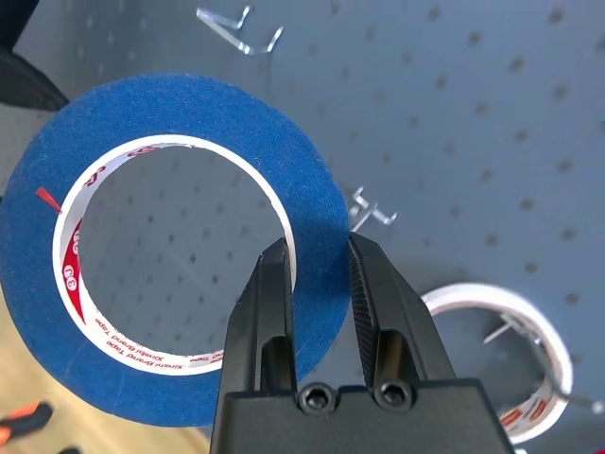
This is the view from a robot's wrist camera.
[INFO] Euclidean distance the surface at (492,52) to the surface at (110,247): 36.9 centimetres
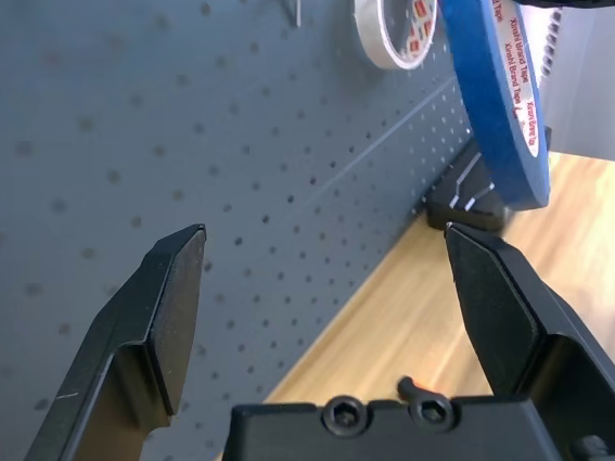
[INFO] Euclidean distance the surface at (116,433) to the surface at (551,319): 8.4 centimetres
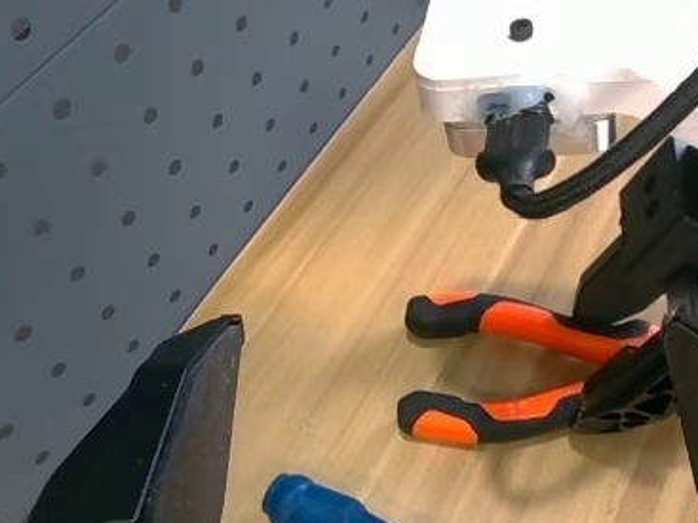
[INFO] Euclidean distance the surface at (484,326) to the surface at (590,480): 7.2 centimetres
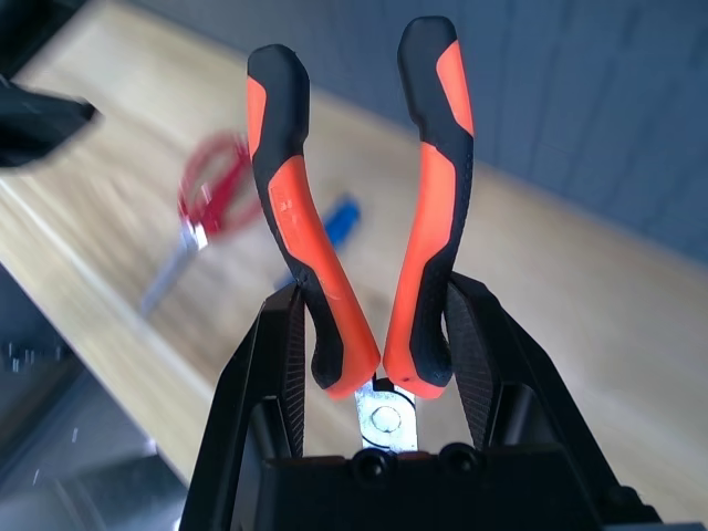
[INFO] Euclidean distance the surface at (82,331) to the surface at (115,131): 20.5 centimetres
